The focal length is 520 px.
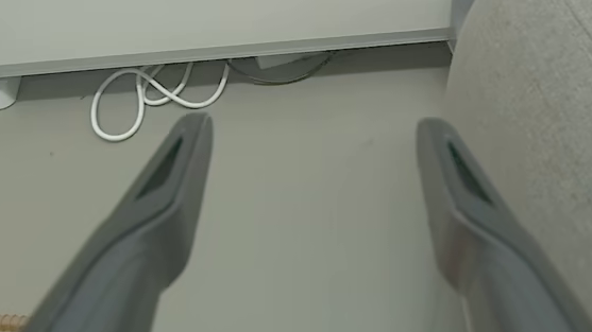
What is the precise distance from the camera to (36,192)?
66.9 centimetres

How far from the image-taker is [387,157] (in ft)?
2.115

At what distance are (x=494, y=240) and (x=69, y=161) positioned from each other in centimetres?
70.5

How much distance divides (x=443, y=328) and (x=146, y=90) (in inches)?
20.93

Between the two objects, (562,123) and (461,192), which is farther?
(562,123)

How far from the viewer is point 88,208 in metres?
0.641

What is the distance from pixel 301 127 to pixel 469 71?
0.382 m

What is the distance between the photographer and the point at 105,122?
74.4 centimetres

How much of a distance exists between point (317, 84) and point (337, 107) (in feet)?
0.203

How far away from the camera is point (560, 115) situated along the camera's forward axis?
22.2 cm

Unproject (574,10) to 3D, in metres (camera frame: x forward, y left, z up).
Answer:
(0.242, -0.138, 0.077)

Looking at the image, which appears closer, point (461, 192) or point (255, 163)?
point (461, 192)

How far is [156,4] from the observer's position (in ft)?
2.152

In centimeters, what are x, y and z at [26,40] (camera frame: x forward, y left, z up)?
(70.1, 36.7, 17.1)

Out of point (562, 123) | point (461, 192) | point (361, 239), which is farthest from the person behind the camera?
point (361, 239)

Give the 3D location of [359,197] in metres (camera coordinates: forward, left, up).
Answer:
(0.606, -0.074, -0.035)

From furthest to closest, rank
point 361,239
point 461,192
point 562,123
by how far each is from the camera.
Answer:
point 361,239 → point 562,123 → point 461,192

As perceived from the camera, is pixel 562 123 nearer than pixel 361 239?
Yes

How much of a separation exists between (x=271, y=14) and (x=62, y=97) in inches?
14.34

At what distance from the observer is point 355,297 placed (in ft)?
1.728

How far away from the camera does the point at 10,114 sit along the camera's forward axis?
78.4cm

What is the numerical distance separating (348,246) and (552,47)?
359 mm

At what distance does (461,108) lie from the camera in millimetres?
347
